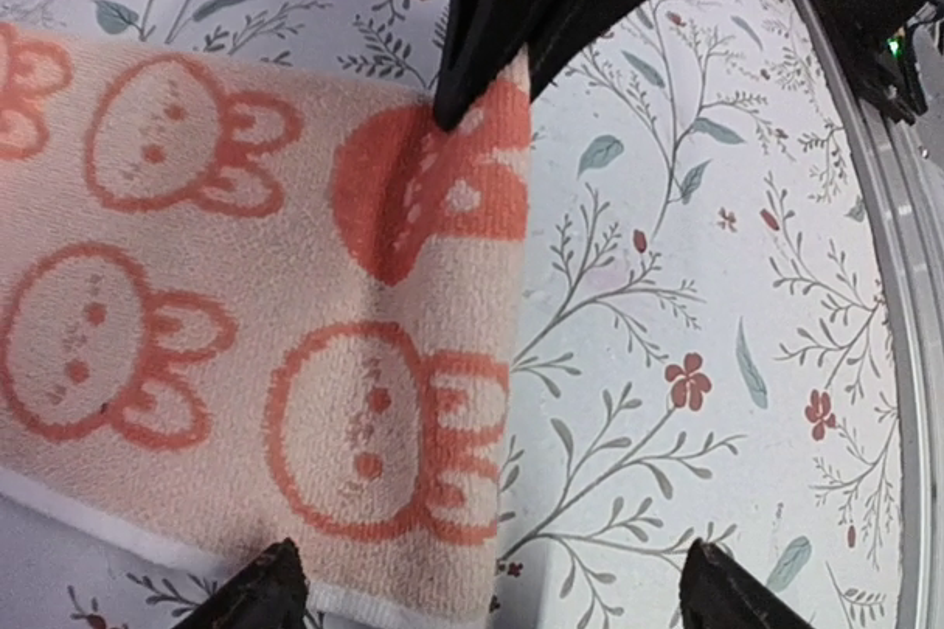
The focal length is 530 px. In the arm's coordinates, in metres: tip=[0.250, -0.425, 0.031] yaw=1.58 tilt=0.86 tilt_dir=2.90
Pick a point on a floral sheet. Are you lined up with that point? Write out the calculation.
Floral sheet: pixel (705, 392)
Where the gripper would land if lowered straight down: (482, 570)
Offset right in the picture ≈ 0.076 m
Offset up in the picture ≈ 0.046 m
Picture right, in the arm's axes = (cos(yaw), sin(yaw)) = (cos(1.58), sin(1.58)) = (-0.009, 1.000)
Picture up, in the arm's axes = (-sin(yaw), cos(yaw)) = (-1.000, -0.009)
Move = offset right * picture right + offset up * picture up = 0.076 * (-0.009, 1.000) + 0.046 * (-1.000, -0.009) = (-0.047, 0.076) m
New position = tip + move = (0.250, -0.425) + (-0.047, 0.076) = (0.203, -0.349) m
Length of the move = sqrt((-0.047)^2 + 0.076^2) = 0.089 m
Lined up (within 0.02 m)? 0.089 >= 0.02, so no
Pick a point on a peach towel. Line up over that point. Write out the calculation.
Peach towel: pixel (260, 269)
Where the gripper would land if lowered straight down: (482, 570)
Offset right in the picture ≈ -0.053 m
Offset up in the picture ≈ 0.065 m
Picture right, in the arm's axes = (cos(yaw), sin(yaw)) = (cos(1.58), sin(1.58)) = (-0.009, 1.000)
Picture up, in the arm's axes = (-sin(yaw), cos(yaw)) = (-1.000, -0.009)
Move = offset right * picture right + offset up * picture up = -0.053 * (-0.009, 1.000) + 0.065 * (-1.000, -0.009) = (-0.065, -0.054) m
New position = tip + move = (0.250, -0.425) + (-0.065, -0.054) = (0.185, -0.479) m
Length of the move = sqrt((-0.065)^2 + (-0.054)^2) = 0.085 m
Lined up before the move (within 0.02 m)? 0.085 >= 0.02, so no
